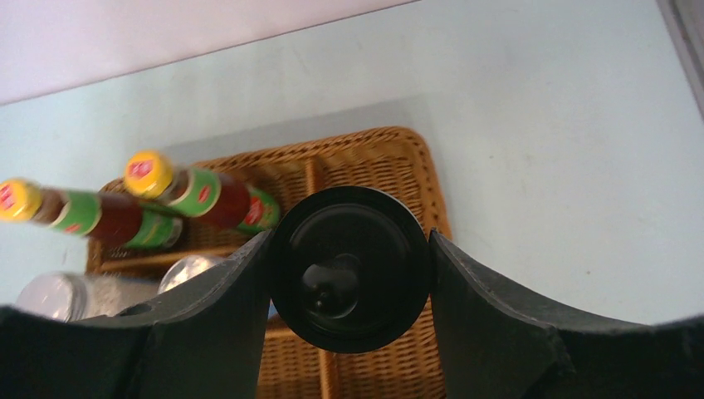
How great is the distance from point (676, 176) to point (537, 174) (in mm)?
130

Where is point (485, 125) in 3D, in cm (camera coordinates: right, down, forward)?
(14.9, -8.4, 40.8)

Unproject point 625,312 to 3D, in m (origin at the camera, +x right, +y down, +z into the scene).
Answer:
(0.259, 0.108, 0.339)

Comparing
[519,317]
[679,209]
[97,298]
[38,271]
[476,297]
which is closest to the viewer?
[519,317]

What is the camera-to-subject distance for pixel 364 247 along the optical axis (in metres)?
0.13

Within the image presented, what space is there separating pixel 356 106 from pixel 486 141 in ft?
0.53

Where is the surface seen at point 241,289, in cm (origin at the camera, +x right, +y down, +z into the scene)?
(-3.1, 2.4, 9.6)

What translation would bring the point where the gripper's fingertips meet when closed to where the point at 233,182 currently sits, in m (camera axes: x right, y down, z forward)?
(-0.110, -0.033, 0.179)

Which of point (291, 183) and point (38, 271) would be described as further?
point (38, 271)

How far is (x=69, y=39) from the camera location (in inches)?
18.41

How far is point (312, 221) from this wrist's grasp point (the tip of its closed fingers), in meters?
0.02

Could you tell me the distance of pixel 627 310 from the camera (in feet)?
1.11

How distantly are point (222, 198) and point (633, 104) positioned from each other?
43.3 cm

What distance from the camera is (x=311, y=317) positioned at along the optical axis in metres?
0.13

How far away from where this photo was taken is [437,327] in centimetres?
12.8

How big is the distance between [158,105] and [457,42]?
42.2cm

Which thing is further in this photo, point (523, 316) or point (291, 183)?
point (291, 183)

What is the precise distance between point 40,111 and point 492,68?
676 mm

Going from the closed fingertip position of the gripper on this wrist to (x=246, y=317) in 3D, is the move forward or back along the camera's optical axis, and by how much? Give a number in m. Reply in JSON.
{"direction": "back", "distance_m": 0.048}

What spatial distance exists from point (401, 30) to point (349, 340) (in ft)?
1.41

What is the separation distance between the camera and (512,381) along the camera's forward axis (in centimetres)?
7.0

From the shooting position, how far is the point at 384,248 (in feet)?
0.42

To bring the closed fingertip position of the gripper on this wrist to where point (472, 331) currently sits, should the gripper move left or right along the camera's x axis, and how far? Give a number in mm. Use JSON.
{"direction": "right", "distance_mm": 32}

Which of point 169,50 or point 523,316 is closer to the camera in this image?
point 523,316

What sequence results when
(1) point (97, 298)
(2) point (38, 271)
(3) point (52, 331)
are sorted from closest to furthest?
(3) point (52, 331), (1) point (97, 298), (2) point (38, 271)

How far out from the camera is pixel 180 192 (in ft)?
0.90

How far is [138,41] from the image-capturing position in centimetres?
48.4
